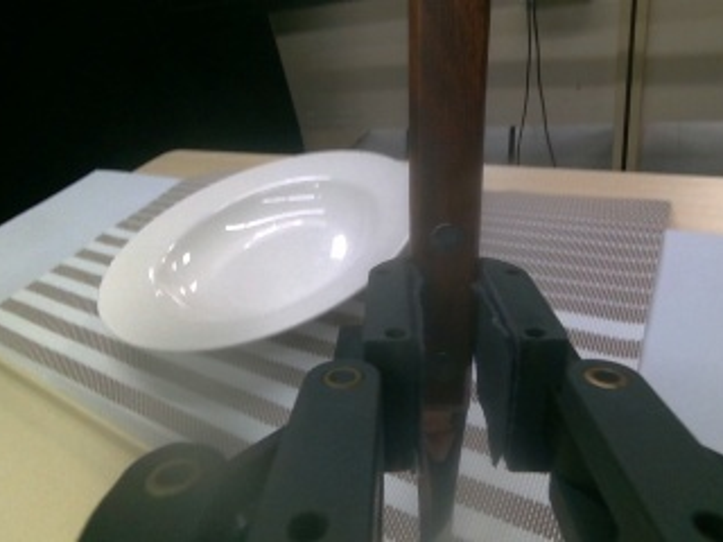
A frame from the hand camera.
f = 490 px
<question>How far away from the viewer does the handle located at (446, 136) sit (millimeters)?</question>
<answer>83</answer>
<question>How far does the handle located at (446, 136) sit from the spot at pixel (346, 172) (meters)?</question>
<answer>0.289</answer>
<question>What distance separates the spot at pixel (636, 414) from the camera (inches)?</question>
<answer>2.2</answer>
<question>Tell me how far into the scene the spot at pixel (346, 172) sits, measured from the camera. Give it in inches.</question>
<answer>14.4</answer>
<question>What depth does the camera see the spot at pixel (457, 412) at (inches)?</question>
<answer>3.6</answer>
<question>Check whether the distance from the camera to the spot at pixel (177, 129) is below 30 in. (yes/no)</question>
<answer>No</answer>
